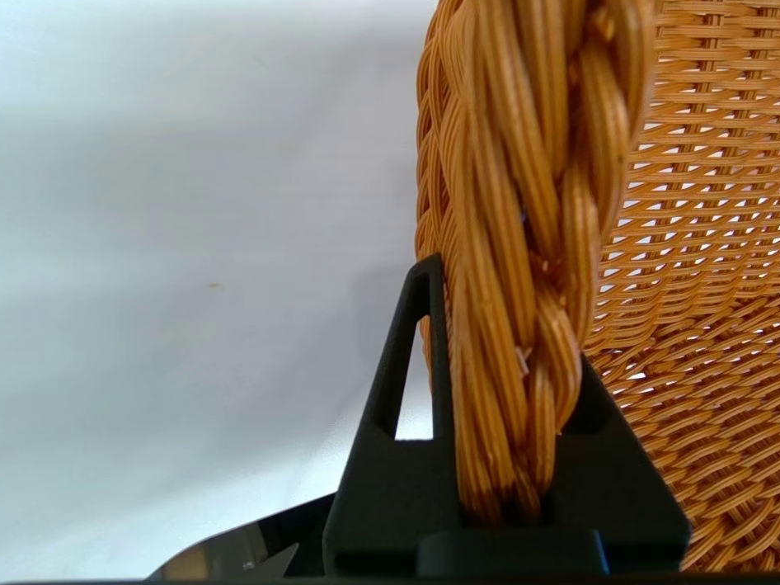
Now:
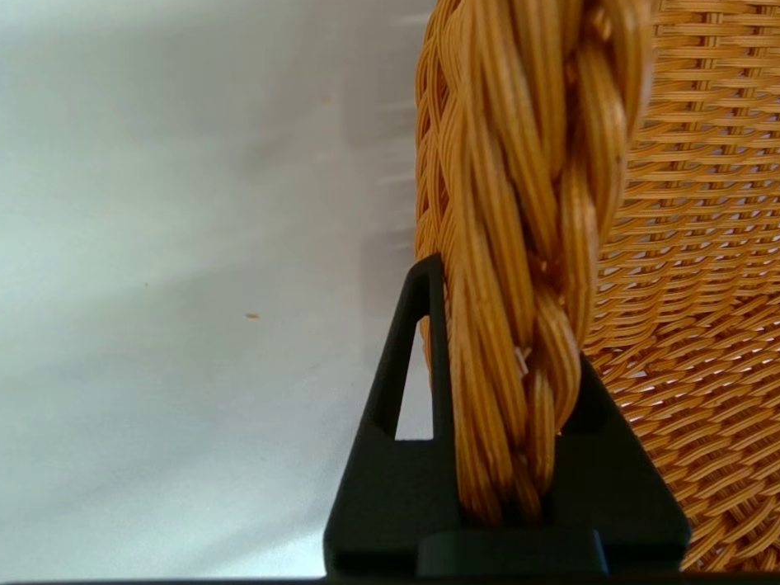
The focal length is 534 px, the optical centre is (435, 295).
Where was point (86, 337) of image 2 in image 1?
[102, 280]
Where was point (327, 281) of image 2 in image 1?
[268, 268]
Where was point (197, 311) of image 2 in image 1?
[178, 274]
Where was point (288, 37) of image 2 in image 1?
[264, 109]
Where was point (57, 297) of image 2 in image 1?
[91, 248]
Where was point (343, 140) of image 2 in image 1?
[289, 174]
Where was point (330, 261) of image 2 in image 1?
[272, 254]
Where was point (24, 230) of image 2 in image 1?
[83, 200]
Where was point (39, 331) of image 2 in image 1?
[73, 270]
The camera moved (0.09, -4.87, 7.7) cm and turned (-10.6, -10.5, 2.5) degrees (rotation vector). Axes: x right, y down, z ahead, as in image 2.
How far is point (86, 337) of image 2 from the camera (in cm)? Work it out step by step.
Same point in image 1: (102, 280)
Lens distortion: small
With the camera's turn undone = (102, 280) rotated by (10.6, 10.5, -2.5) degrees = (218, 197)
Shift in y = 197 − 337 = -140 px
Pixels from centre = 197 − 295 = -98 px
Depth = (focal length × move down − pixels from centre × move ahead) / shift = (534 × (-4.87) − (-98) × 7.7) / (-140) = (-2600.58 − (-754.6)) / (-140) = -1845.98 / (-140) = 13.2 cm
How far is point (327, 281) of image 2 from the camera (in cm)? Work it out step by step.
Same point in image 1: (268, 268)
Lens distortion: small
With the camera's turn undone = (268, 268) rotated by (10.6, 10.5, -2.5) degrees = (365, 175)
Shift in y = 175 − 281 = -106 px
Pixels from centre = 175 − 295 = -120 px
Depth = (focal length × move down − pixels from centre × move ahead) / shift = (534 × (-4.87) − (-120) × 7.7) / (-106) = (-2600.58 − (-924)) / (-106) = -1676.58 / (-106) = 15.8 cm
